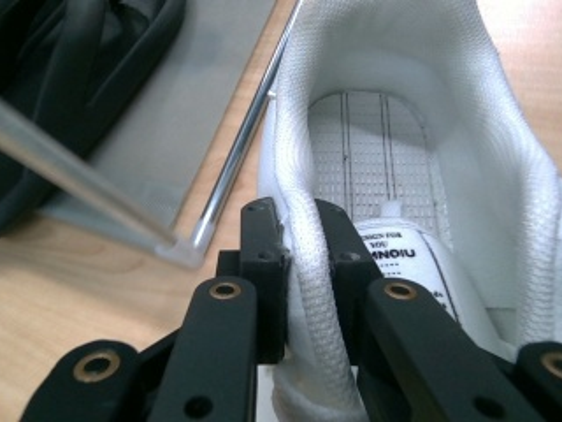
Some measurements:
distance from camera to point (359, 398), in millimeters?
81 mm
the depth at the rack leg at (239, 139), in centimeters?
24.2 cm
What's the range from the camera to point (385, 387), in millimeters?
70 mm
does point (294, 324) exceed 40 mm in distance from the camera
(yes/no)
Yes
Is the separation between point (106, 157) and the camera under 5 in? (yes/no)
No
